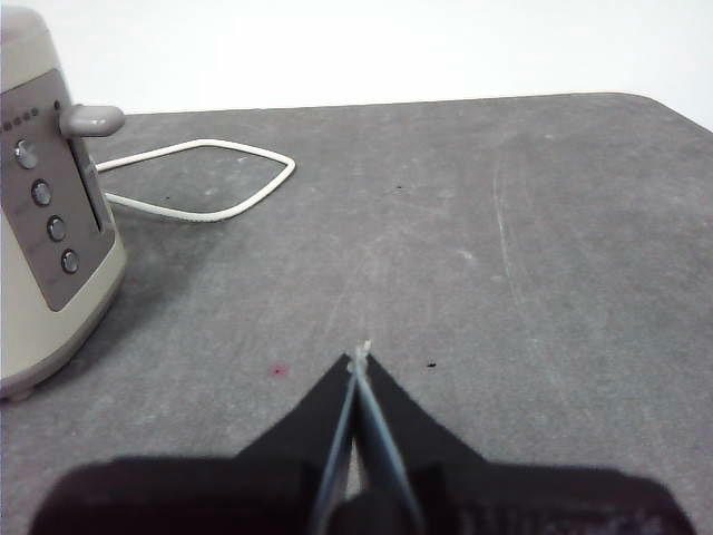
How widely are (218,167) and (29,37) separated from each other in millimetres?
297

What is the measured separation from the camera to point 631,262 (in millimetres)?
369

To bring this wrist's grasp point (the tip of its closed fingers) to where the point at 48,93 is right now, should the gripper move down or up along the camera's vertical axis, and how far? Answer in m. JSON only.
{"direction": "up", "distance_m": 0.116}

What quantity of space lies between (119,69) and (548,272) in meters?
0.635

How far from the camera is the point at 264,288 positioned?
0.358 meters

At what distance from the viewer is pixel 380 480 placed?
9.4 cm

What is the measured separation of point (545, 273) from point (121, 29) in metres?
0.627

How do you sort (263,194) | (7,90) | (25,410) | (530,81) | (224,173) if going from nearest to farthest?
(7,90)
(25,410)
(263,194)
(224,173)
(530,81)

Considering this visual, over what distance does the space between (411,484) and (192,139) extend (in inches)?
24.53

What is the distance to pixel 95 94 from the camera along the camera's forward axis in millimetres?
709

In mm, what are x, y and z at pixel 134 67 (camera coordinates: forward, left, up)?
(690, 316, 271)

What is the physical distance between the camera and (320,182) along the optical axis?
508mm

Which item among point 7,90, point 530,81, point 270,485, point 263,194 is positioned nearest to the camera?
point 270,485

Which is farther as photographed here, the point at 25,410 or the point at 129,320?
the point at 129,320

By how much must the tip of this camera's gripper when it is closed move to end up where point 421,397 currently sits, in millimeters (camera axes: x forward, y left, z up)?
(136, -30, -45)

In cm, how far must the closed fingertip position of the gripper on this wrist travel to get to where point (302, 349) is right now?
17.7

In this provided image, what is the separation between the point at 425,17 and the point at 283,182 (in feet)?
1.071

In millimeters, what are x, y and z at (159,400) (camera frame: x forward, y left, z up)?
(275, 112, -73)

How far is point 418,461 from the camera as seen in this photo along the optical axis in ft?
0.261

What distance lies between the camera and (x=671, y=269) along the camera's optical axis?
0.360 metres

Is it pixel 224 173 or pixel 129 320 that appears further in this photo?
pixel 224 173

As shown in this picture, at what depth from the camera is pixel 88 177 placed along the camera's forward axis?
29.9 centimetres

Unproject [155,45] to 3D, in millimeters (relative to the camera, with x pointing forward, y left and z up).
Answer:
(675, 281, 295)

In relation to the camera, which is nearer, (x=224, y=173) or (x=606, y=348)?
(x=606, y=348)

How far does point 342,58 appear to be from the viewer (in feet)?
2.263

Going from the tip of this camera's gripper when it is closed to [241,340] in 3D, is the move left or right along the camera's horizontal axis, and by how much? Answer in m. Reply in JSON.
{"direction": "left", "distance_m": 0.077}

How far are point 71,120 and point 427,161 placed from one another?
357 mm
